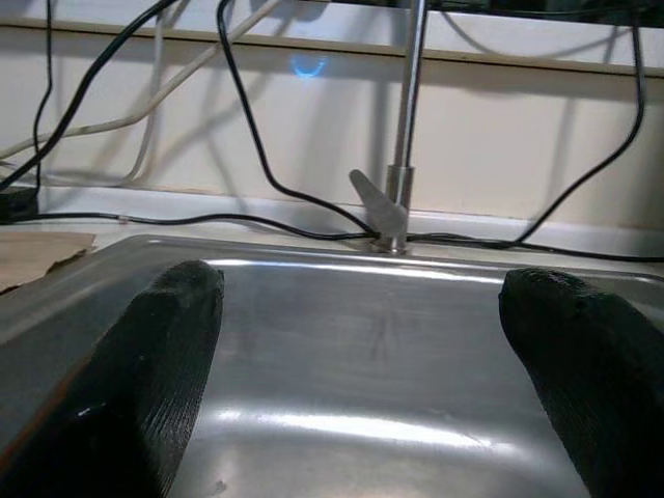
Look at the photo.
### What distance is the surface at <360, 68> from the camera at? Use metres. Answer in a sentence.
The range from the camera to the surface at <360, 68> is 0.447 metres.

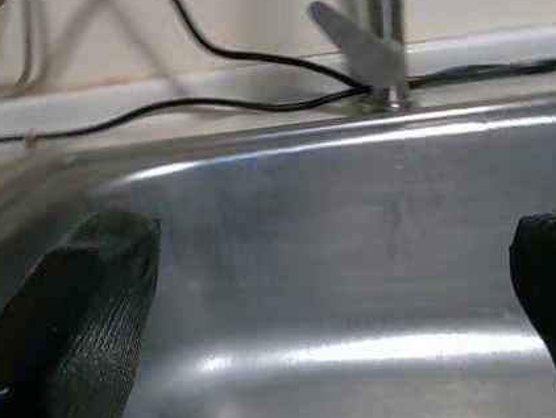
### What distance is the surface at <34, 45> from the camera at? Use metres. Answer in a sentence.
The range from the camera to the surface at <34, 45> is 0.445 metres.

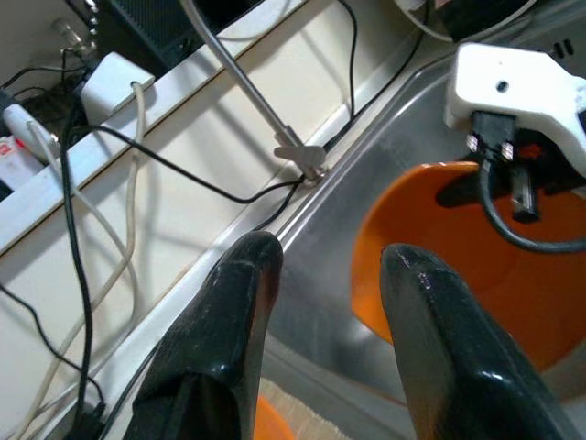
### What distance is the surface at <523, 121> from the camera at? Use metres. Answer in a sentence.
The range from the camera to the surface at <523, 121> is 0.187 metres.

